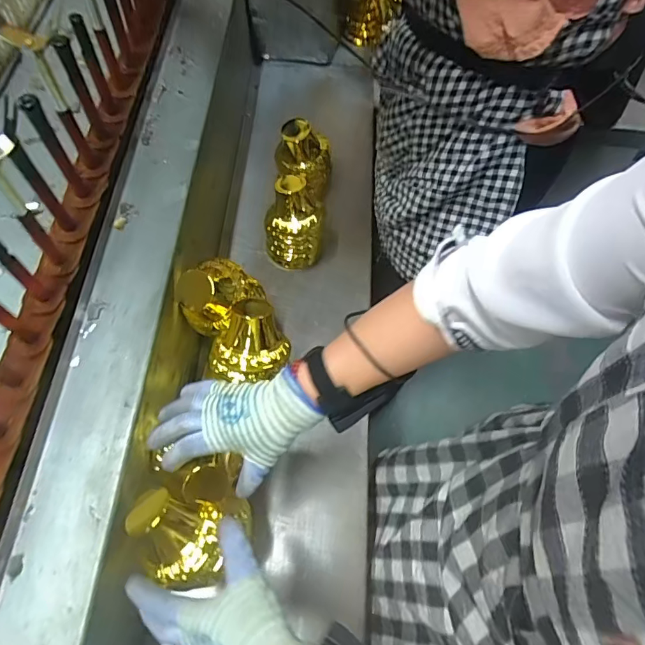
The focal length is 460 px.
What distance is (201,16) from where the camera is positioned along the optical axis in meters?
0.775

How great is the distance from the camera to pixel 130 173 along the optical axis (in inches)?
25.52

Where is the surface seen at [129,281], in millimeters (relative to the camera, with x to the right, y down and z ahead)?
(-240, -51, 573)

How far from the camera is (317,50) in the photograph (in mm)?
975

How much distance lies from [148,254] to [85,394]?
0.188 m

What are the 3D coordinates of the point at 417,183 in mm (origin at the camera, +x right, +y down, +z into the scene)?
(133, -196, 651)

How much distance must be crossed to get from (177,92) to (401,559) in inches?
29.57

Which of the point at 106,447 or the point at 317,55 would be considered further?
the point at 317,55

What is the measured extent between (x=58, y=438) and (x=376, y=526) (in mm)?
472

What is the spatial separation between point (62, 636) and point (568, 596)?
0.429 metres

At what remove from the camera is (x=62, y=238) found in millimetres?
572

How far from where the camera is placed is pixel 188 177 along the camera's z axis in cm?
65.3

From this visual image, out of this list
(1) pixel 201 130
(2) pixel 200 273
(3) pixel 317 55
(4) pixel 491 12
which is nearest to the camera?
(4) pixel 491 12

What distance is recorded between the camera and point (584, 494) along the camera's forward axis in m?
0.256

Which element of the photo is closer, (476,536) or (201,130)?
(476,536)

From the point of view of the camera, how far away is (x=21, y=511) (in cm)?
46.2

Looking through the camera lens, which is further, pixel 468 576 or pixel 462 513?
pixel 462 513

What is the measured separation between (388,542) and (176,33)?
0.844m

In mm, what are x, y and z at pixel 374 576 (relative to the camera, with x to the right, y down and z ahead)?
(72, 353, 642)

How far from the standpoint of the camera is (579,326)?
30.3 cm

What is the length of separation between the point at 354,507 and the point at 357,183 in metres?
0.584

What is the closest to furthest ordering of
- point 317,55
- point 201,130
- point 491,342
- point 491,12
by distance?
1. point 491,342
2. point 491,12
3. point 201,130
4. point 317,55

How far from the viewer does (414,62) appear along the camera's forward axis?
560mm
